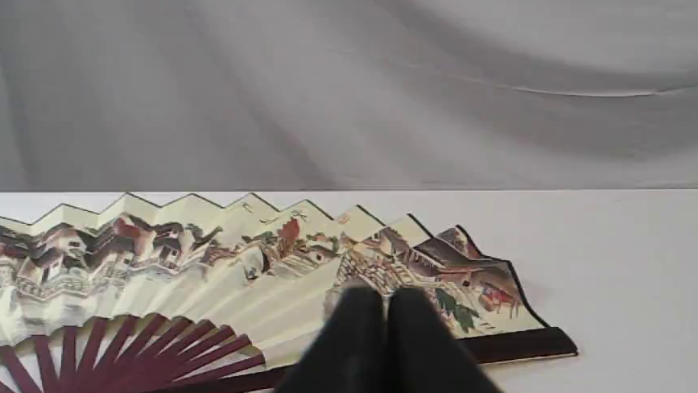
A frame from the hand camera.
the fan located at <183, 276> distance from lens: 55.5 cm
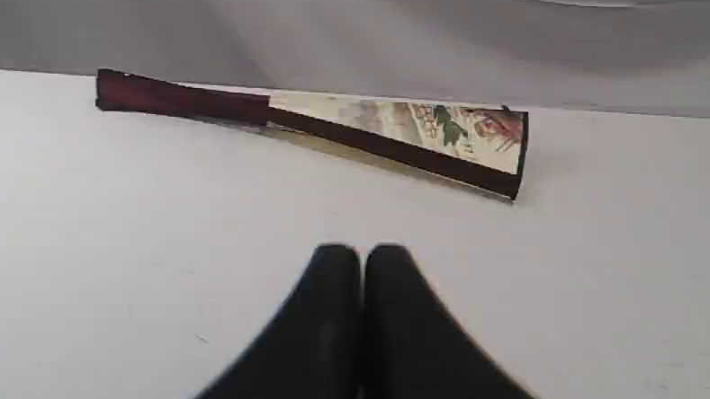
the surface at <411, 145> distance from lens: 58.9 cm
